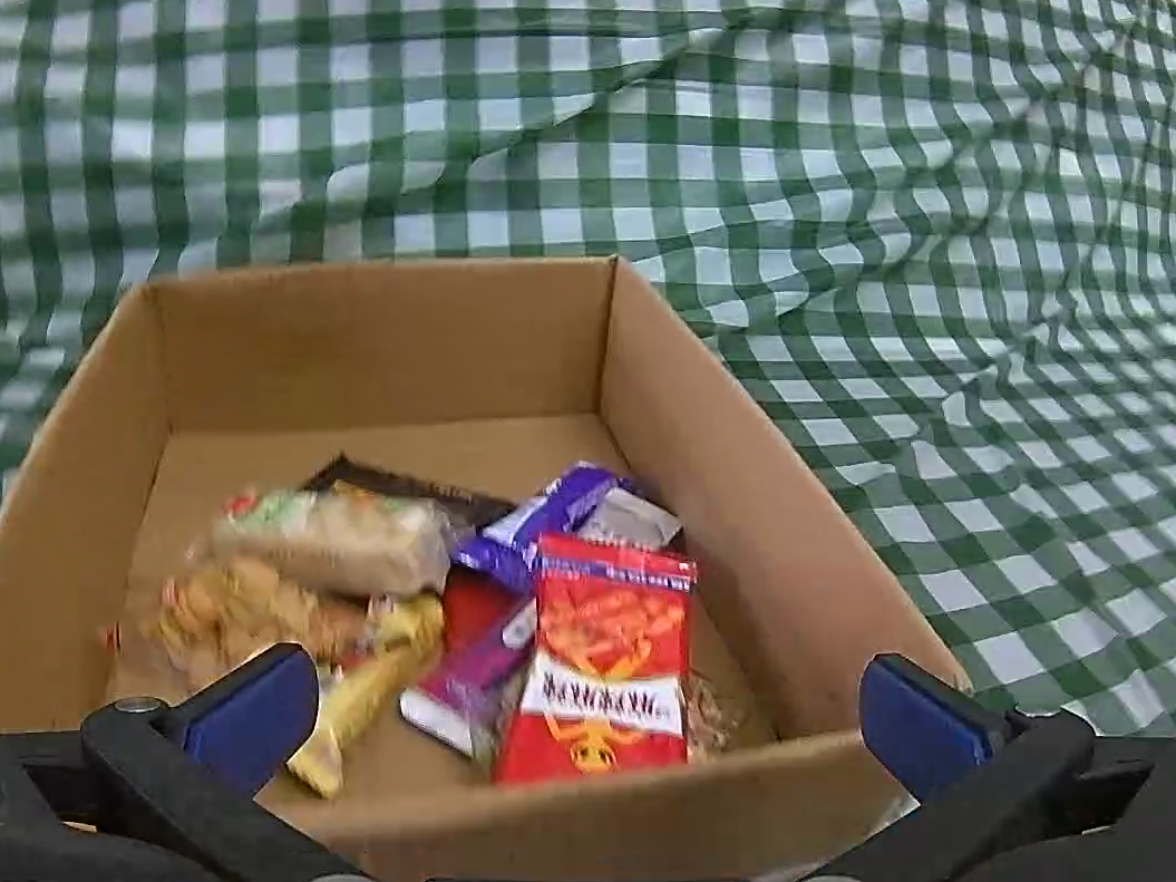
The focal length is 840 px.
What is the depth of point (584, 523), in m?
0.388
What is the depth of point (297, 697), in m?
0.119
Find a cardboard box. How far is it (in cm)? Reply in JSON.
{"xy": [469, 372], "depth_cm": 48.5}
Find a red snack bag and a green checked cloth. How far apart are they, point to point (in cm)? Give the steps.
Red snack bag: pixel (599, 705), depth ≈ 27.2 cm
Green checked cloth: pixel (933, 172), depth ≈ 72.6 cm
Difference in the image plane ≈ 48.9 cm
Depth difference = 72.6 - 27.2 = 45.4 cm
Straight-line distance = √(difference in the image plane² + depth difference²) = √(48.9² + 45.4²) = 66.7 cm
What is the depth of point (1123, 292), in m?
0.830
